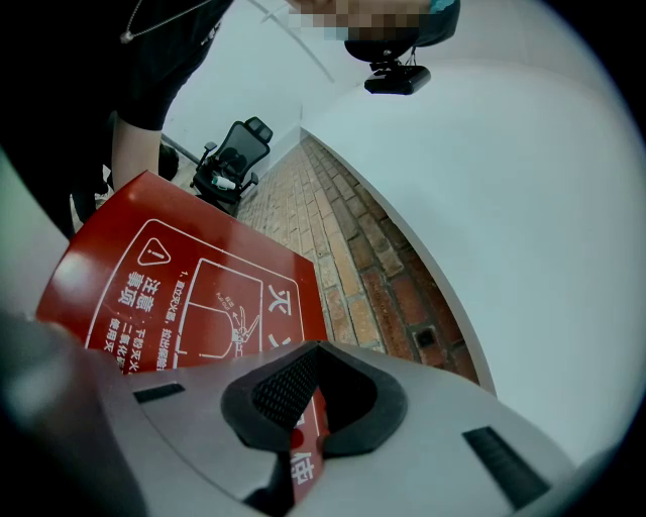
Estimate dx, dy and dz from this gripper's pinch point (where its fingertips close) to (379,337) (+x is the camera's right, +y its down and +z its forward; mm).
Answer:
(138, 102, 197)

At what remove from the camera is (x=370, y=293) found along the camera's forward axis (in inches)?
14.15

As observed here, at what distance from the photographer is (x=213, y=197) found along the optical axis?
4.275ft

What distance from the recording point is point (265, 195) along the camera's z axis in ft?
4.288

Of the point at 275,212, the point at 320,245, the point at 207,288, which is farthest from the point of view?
the point at 275,212

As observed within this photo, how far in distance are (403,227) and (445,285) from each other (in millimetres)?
135

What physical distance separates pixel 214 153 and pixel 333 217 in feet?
5.791

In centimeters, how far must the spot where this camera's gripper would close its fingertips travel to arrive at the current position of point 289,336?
1.8

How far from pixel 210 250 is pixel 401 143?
0.471 metres

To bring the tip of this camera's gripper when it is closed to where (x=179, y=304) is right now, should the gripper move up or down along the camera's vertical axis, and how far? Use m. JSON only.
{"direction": "up", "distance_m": 0.034}

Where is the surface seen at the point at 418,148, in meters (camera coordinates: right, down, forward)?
(0.229, -0.272, 0.262)

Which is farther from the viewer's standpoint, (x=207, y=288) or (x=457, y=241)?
(x=457, y=241)

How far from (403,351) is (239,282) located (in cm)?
32.0

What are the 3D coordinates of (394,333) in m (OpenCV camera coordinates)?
(0.159, 0.142, 0.288)

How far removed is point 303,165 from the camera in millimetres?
1079

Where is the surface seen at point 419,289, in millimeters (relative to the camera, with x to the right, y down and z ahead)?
(217, 49, 294)

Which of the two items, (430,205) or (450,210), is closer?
(450,210)

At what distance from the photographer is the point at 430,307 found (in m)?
0.265

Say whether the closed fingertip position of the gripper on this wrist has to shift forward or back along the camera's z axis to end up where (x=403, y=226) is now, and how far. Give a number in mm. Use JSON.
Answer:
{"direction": "forward", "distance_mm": 150}

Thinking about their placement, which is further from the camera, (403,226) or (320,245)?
(320,245)

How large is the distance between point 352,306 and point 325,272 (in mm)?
148

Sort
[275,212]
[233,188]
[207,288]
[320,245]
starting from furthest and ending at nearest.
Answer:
[233,188] > [275,212] > [320,245] > [207,288]

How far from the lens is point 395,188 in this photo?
0.261 metres

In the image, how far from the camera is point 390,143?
0.328 meters

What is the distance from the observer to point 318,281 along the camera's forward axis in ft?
1.573

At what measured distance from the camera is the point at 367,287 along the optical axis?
1.219ft

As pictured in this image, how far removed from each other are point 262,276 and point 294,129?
2327 mm
